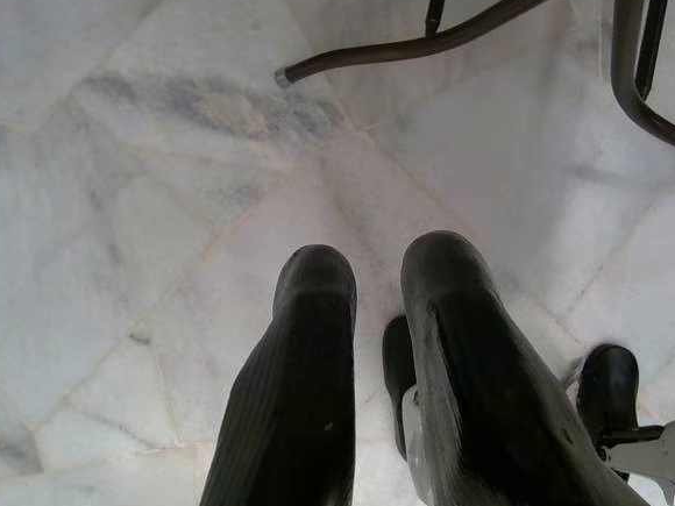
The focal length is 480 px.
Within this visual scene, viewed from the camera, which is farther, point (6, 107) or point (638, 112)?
point (6, 107)

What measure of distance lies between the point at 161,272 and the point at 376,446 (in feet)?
1.240

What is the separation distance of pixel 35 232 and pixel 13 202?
0.185 feet

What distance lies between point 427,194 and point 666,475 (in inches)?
15.94

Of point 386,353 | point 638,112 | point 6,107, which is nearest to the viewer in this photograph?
point 638,112

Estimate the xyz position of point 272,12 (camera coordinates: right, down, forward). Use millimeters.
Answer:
(-94, -349, 686)

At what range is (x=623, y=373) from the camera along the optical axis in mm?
621

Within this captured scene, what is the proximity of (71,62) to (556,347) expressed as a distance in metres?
0.807

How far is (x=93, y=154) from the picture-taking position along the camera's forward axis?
27.37 inches

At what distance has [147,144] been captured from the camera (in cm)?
68.9

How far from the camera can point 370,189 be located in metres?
0.662

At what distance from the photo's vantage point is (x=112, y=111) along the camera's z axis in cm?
69.9

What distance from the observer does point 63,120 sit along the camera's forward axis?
2.313ft

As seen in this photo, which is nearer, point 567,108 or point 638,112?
point 638,112

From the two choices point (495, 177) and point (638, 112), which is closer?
point (638, 112)

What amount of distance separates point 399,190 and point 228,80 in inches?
11.48

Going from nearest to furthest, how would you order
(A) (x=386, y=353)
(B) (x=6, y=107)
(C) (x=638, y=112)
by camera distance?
(C) (x=638, y=112), (A) (x=386, y=353), (B) (x=6, y=107)

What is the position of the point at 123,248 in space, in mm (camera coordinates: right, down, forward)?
(-302, -7, 680)

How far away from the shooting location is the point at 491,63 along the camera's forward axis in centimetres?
66.1

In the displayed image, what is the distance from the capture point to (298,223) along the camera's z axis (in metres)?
0.664

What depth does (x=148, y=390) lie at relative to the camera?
66.8cm

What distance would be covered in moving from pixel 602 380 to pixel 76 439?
0.714 m

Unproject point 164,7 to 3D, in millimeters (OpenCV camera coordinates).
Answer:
(-255, -363, 702)
